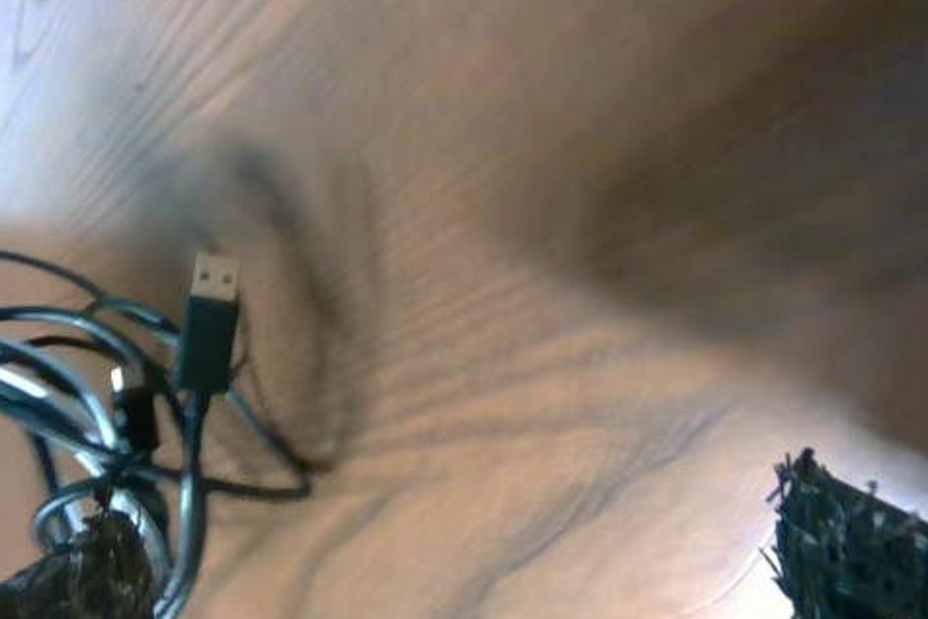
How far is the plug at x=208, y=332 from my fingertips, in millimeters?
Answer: 107 mm
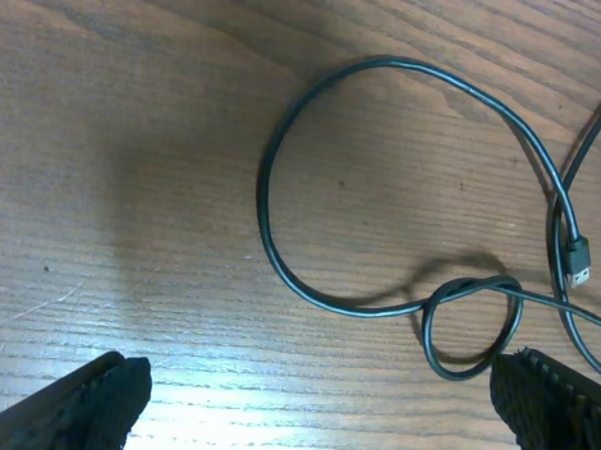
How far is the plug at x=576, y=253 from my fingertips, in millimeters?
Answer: 195 mm
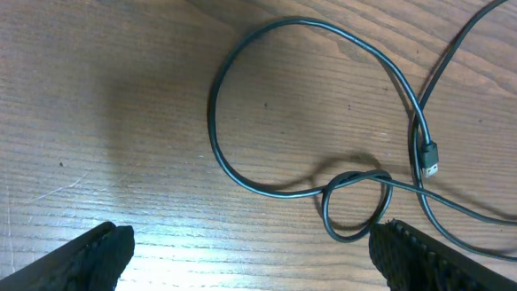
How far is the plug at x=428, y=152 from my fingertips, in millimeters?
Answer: 195 mm
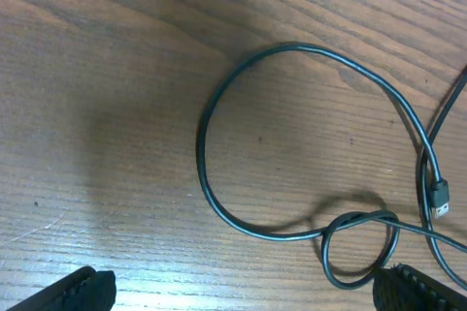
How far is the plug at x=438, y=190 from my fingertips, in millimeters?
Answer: 195 mm
